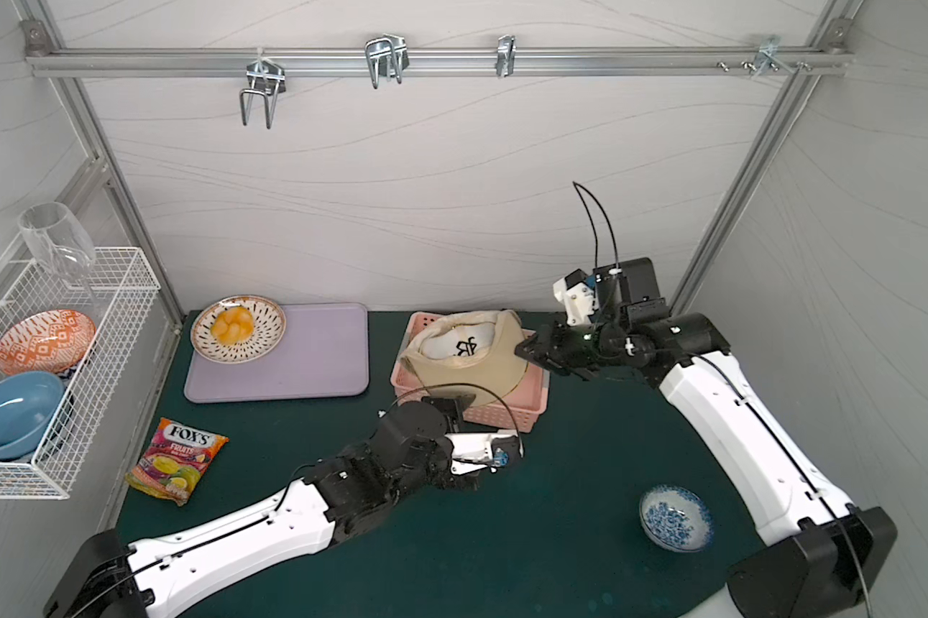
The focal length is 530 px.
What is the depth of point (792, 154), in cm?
91.2
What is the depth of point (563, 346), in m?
0.69
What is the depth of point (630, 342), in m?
0.57
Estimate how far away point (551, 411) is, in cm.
97.2
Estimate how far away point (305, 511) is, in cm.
52.0
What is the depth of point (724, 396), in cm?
50.4
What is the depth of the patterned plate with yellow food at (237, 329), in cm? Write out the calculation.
Endpoints: (190, 329), (284, 329)
True size ≈ 20.4 cm
Size in pixels = 284 − 190 = 94 px
Distance = focal length × true size / size in pixels = 530 × 20.4 / 94 = 115.0 cm
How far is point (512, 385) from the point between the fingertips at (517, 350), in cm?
6.0
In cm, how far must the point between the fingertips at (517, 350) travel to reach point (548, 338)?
11.0
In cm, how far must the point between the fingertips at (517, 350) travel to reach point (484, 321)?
14.3
